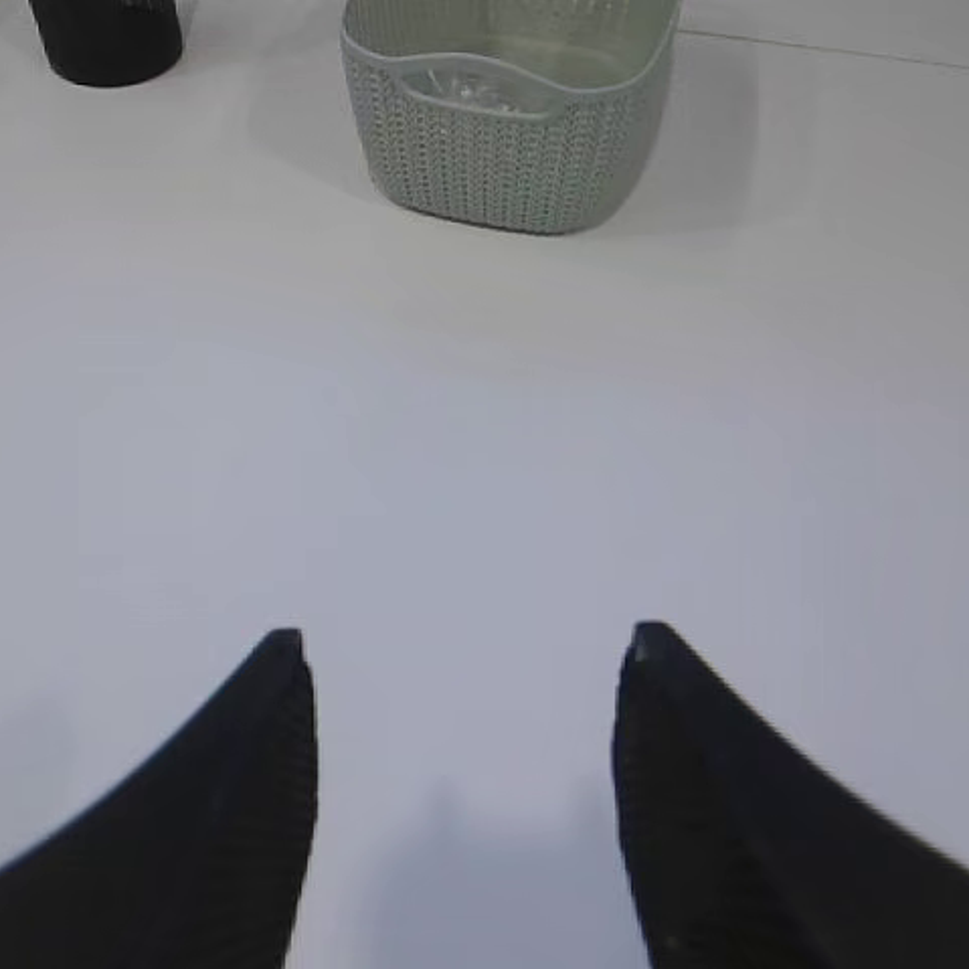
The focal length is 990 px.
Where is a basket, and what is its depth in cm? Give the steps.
Location: (504, 110)
Edges: (357, 116), (660, 116)
Apparent span = 660 - 357 = 303 px
True span ≈ 14.5 cm
Depth = focal length * true span / apparent span = 990 * 14.5 / 303 = 47.4 cm
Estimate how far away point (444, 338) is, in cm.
45.5
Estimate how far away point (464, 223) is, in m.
0.509
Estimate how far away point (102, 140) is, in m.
0.542
